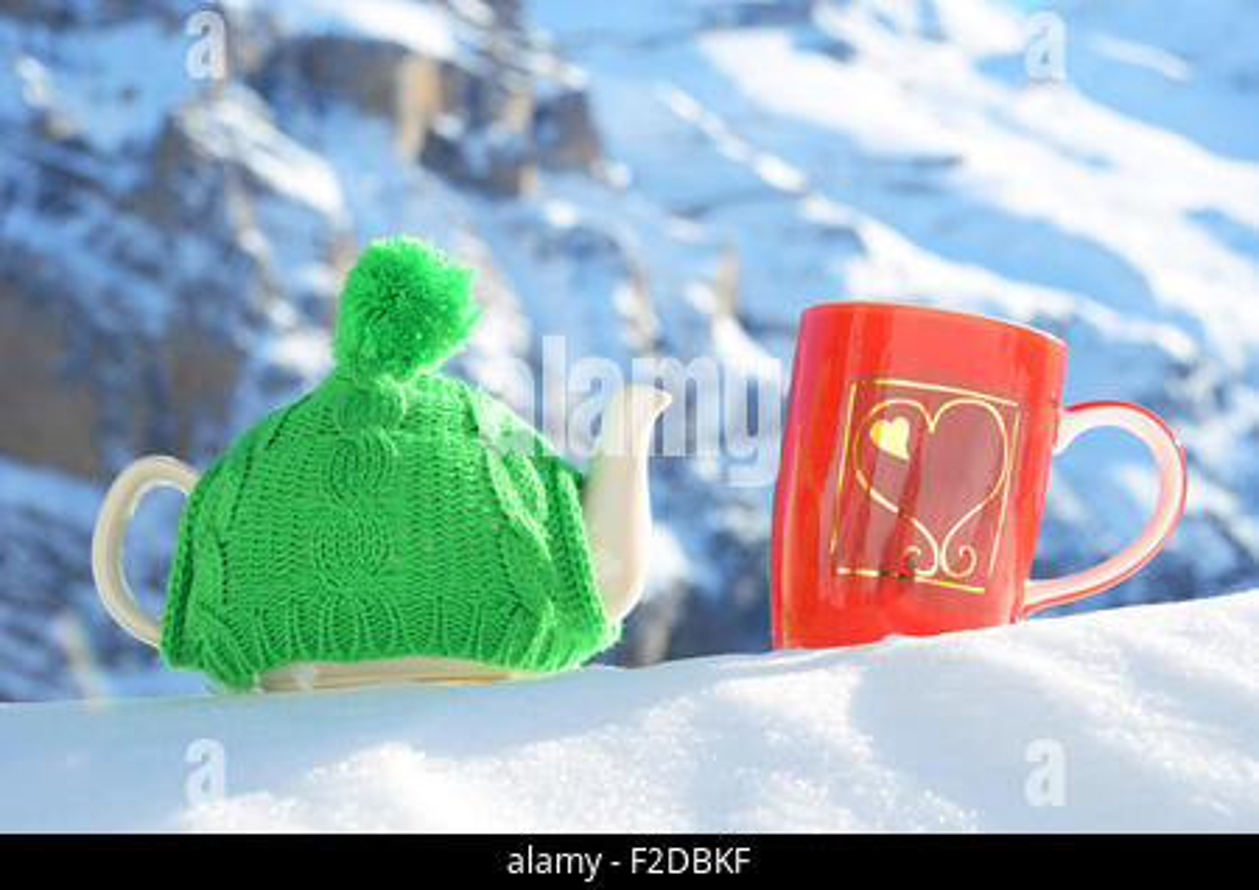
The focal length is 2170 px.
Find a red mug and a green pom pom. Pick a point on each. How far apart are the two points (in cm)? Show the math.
Red mug: pixel (930, 477), depth ~ 71.9 cm
Green pom pom: pixel (404, 309), depth ~ 74.3 cm
Difference in the image plane ~ 18.6 cm
Depth difference = 74.3 - 71.9 = 2.4 cm
Straight-line distance = sqrt(difference in the image plane**2 + depth difference**2) = sqrt(18.6**2 + 2.4**2) = 18.8 cm
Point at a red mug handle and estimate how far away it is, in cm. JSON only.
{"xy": [1156, 524], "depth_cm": 73.8}
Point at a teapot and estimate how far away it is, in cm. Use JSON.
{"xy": [395, 519], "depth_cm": 71.7}
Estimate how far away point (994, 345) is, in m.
0.725
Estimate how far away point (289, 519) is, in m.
0.720
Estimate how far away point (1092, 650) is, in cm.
62.3
